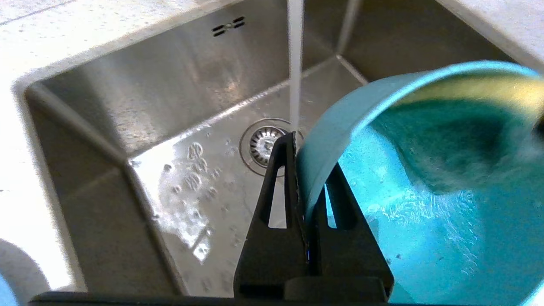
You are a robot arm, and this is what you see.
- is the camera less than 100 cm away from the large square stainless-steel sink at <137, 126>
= Yes.
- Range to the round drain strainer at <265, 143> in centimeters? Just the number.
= 50.7
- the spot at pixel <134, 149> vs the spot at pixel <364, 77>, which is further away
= spot at pixel <364, 77>
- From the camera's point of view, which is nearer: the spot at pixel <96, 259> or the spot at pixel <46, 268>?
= spot at pixel <46, 268>
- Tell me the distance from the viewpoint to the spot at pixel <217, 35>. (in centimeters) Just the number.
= 39.2
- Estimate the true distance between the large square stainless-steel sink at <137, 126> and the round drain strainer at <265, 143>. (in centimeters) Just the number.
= 21.1
